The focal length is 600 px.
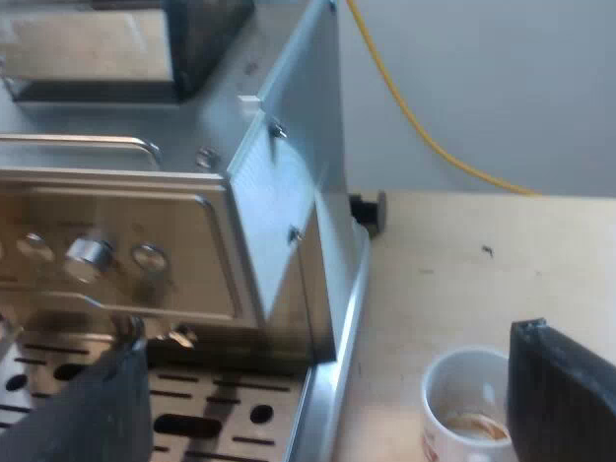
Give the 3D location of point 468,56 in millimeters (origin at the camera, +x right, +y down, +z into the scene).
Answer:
(280, -304, 1060)

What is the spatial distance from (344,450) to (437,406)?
0.090 m

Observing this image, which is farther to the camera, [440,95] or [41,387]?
[440,95]

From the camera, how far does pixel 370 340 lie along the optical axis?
58.2cm

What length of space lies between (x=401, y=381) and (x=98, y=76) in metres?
0.373

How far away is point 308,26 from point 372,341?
1.056 ft

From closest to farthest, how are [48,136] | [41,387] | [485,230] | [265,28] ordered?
[48,136] → [265,28] → [41,387] → [485,230]

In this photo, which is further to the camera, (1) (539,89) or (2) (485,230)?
(1) (539,89)

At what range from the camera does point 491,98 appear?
1.098 m

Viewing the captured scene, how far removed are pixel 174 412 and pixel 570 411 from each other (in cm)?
43.6

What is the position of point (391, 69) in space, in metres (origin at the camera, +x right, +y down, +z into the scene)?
(0.153, -0.295, 1.106)

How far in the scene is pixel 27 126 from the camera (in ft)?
0.979

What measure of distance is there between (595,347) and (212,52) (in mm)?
436

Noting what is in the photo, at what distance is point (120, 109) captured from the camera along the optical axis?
303 mm

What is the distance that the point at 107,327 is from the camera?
0.539m

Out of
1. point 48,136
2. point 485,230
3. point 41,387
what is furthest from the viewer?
point 485,230

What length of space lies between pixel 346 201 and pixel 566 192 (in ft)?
2.719

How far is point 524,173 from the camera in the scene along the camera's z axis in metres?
1.177

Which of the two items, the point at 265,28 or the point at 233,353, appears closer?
the point at 265,28

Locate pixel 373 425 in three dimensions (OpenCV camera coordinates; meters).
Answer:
(0.056, 0.166, 0.514)

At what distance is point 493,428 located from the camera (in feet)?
1.571

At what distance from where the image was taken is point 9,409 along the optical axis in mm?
499

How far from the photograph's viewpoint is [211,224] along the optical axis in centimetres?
26.9
